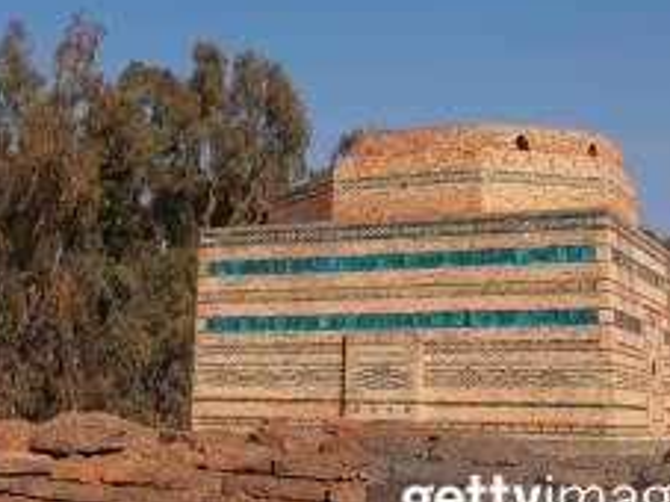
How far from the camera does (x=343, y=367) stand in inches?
896

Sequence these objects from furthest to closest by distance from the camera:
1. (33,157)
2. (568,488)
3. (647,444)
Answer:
1. (33,157)
2. (647,444)
3. (568,488)

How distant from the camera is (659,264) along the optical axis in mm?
24624

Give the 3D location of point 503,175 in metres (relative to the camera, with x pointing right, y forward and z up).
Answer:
(3.42, 23.99, 1.52)

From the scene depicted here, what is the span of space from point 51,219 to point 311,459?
844 inches

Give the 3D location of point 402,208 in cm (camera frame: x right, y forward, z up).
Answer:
(139, 2420, 88)

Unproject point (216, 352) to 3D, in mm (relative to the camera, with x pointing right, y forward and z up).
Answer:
(-2562, 24037, -2206)

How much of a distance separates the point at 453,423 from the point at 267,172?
50.9ft

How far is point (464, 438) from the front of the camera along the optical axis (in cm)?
729

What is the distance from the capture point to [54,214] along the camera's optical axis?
26669mm

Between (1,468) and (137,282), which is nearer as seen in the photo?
(1,468)

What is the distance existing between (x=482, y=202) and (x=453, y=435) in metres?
16.5

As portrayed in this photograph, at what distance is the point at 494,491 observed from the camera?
6359 mm

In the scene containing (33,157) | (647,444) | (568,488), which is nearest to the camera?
(568,488)

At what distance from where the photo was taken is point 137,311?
2893 cm

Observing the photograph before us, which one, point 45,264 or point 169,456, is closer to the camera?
point 169,456

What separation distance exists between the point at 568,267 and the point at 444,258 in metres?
2.39

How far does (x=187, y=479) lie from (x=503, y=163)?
18.4 meters

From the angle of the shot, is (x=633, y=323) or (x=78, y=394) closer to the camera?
(x=633, y=323)

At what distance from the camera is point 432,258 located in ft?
74.0

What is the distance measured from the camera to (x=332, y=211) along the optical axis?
81.9 feet

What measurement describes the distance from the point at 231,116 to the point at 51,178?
390 inches

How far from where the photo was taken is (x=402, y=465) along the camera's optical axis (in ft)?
21.4
